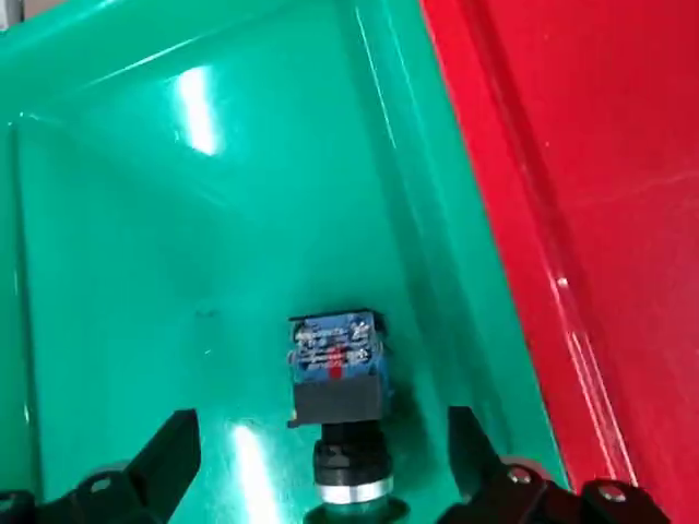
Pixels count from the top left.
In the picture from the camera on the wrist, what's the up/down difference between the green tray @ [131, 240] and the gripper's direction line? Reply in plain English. 59 millimetres up in the wrist view.
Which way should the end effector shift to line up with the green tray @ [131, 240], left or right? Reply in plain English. The green tray @ [131, 240]? left.
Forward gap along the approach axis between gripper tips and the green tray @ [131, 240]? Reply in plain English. 70 millimetres forward.
